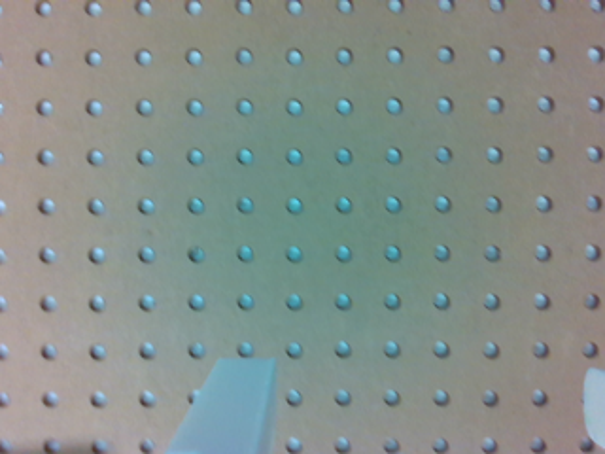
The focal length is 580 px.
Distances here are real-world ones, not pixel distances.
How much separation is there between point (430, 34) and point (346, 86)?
0.160ft

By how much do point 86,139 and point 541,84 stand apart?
0.766 ft

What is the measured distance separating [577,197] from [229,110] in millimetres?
183

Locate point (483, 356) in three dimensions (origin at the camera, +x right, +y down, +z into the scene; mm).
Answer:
(93, 68, 302)

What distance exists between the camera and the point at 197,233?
0.300 m

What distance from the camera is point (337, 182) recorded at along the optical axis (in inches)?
11.75

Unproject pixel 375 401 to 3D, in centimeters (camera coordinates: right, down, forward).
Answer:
(3.7, 9.2, 30.4)

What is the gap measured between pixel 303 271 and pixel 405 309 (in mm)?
56

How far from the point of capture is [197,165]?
0.299 m

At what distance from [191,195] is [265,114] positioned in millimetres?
57

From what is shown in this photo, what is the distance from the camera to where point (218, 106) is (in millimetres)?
297

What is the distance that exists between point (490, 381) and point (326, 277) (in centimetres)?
10.1

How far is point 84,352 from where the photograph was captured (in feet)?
0.996

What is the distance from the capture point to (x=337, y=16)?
0.967 ft

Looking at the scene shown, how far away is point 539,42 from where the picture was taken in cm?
29.5

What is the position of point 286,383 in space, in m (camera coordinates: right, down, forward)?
(-0.009, 0.082, 0.304)

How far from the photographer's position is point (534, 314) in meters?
0.301

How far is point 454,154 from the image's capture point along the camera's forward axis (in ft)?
0.976
